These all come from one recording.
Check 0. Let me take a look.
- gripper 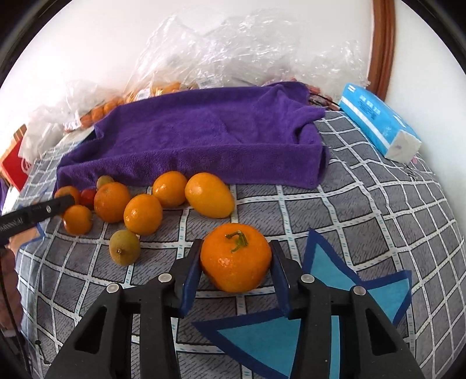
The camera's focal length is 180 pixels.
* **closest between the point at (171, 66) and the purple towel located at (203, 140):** The purple towel located at (203, 140).
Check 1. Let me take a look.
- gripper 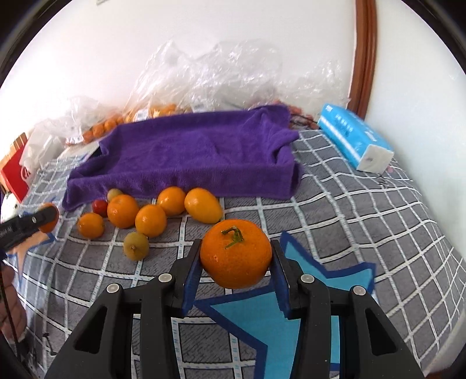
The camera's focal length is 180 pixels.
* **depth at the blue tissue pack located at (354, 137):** 24 centimeters.
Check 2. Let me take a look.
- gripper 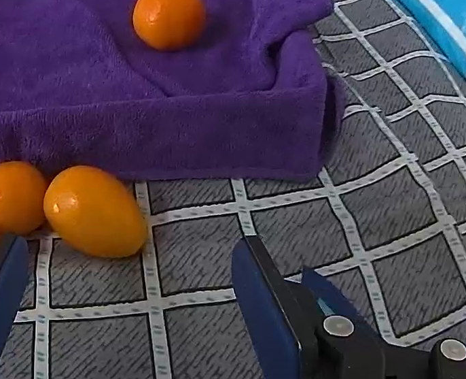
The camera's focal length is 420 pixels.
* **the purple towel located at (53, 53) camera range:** 23 centimeters.
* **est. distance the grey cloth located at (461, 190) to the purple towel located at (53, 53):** 24 centimeters.
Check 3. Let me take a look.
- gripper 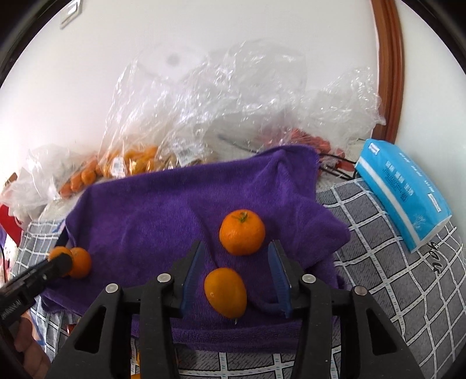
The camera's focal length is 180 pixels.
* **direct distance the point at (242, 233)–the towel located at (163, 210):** 13 centimeters.
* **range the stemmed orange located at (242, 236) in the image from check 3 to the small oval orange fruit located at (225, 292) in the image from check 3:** 5 centimeters.
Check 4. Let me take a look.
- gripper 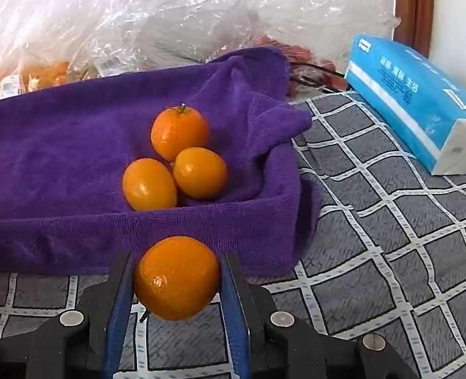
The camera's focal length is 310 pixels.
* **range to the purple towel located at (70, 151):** 24 centimeters.
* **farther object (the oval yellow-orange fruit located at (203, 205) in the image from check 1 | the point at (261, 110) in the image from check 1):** The point at (261, 110) in the image from check 1.
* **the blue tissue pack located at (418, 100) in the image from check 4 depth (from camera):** 21 centimeters.
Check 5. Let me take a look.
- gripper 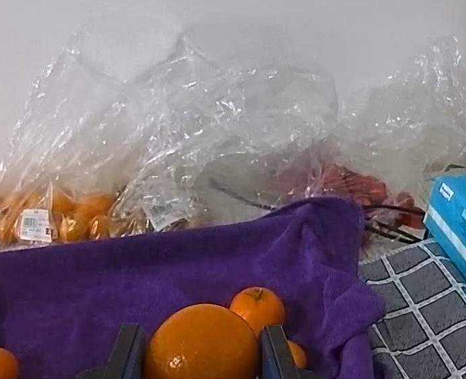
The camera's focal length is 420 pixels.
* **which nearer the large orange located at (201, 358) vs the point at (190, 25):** The large orange located at (201, 358).
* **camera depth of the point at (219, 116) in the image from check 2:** 17 centimeters.
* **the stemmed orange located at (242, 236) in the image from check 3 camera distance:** 15 centimeters.
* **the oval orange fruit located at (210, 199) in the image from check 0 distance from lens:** 13 centimeters.
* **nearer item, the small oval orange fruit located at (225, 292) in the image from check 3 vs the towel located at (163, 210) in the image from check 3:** The small oval orange fruit.
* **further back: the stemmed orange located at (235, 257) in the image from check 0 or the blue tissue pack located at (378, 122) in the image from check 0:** The blue tissue pack.
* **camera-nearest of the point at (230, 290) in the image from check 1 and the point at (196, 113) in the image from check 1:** The point at (230, 290) in the image from check 1.
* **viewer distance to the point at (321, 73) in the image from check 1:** 34 centimeters.
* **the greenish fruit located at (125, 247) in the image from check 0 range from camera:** 11 centimeters.
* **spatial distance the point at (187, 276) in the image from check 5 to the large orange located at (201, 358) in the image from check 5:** 28 centimeters.
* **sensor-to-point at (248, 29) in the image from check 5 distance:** 48 centimeters.
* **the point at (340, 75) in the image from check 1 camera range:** 33 centimeters.
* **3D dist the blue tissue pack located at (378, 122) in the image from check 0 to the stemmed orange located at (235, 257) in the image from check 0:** 27 centimeters.
